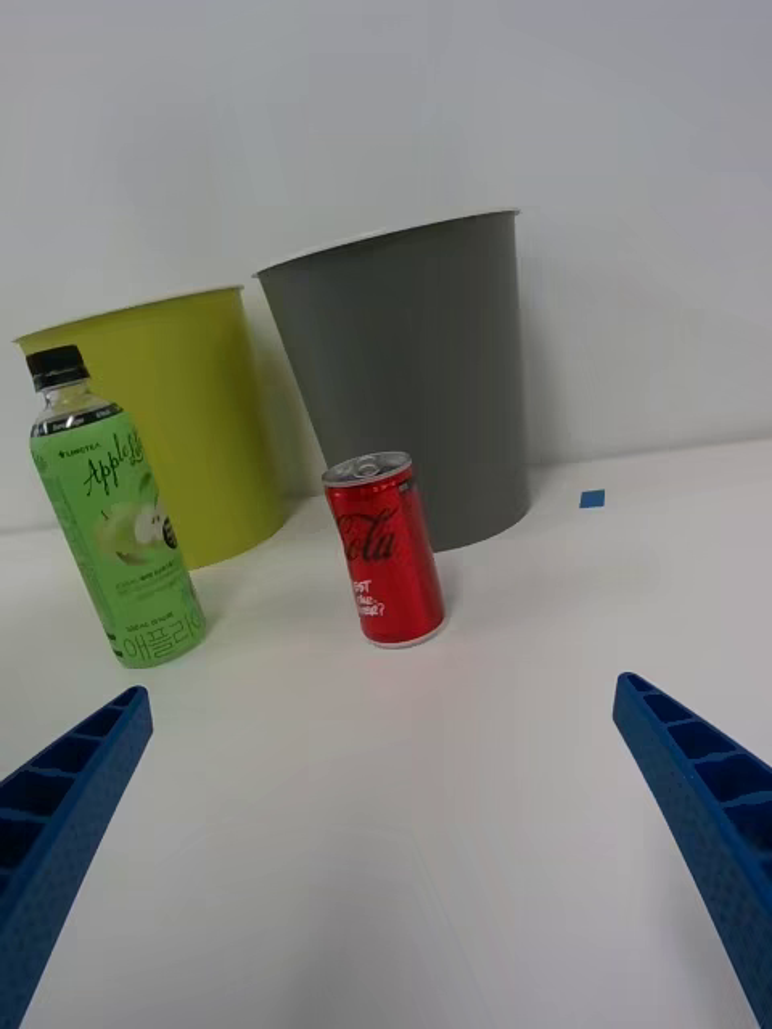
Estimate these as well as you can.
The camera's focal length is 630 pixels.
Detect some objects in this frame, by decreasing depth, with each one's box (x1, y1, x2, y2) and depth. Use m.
- blue square tape: [579, 489, 605, 508]; 0.523 m
- yellow-green trash bin: [16, 286, 283, 568]; 0.520 m
- gray trash bin: [257, 211, 529, 550]; 0.424 m
- green plastic bottle: [27, 346, 206, 669]; 0.370 m
- red soda can: [322, 452, 444, 648]; 0.336 m

